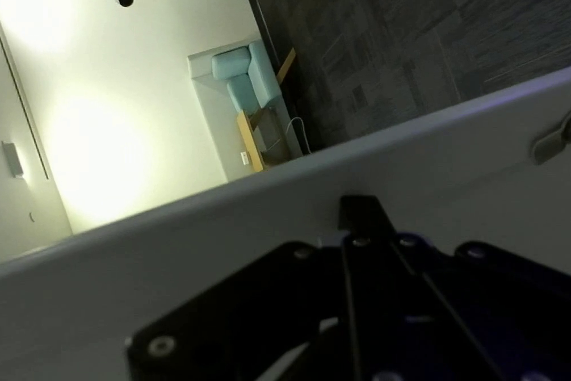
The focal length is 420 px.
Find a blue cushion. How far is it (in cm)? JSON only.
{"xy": [230, 63], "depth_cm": 349.2}
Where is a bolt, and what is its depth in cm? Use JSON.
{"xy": [162, 346], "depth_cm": 8.5}
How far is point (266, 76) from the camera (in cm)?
350.6
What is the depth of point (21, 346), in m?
0.155
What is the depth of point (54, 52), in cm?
370.5
